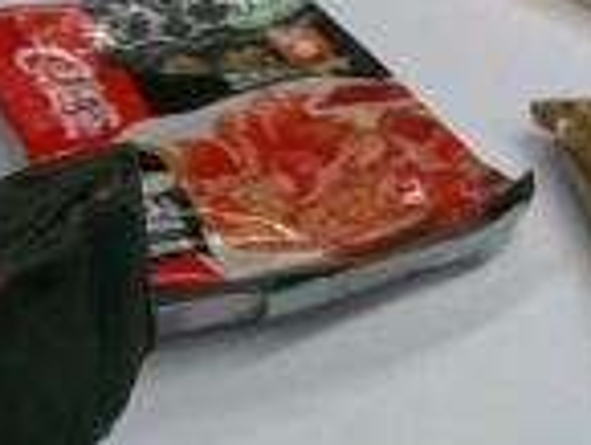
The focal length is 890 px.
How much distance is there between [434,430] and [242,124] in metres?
0.126

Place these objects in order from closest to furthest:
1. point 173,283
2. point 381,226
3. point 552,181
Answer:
point 173,283
point 381,226
point 552,181

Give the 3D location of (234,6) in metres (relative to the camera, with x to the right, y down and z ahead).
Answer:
(-0.026, -0.096, 0.404)

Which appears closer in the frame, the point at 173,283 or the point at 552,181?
the point at 173,283

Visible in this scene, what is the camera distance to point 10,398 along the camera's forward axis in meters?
0.072

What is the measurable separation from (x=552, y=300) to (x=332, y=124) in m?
0.095

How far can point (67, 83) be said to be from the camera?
0.339 metres

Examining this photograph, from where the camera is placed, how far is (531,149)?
1.181 feet

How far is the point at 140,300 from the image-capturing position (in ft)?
0.291

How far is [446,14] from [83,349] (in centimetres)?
42.0

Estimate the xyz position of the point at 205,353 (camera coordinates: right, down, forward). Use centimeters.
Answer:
(-2.4, 3.7, 26.8)

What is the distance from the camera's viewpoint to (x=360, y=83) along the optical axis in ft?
1.104

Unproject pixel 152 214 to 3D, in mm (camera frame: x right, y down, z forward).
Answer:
(-38, -3, 262)

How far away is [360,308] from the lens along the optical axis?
11.08 inches

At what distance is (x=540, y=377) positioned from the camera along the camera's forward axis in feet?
0.840

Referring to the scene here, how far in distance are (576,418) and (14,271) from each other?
0.205m

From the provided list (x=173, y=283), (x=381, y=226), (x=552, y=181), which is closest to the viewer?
(x=173, y=283)

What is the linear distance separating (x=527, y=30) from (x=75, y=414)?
420mm

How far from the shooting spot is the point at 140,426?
247mm

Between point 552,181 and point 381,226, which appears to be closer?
point 381,226

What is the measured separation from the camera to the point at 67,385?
79mm

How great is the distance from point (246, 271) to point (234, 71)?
4.94 inches
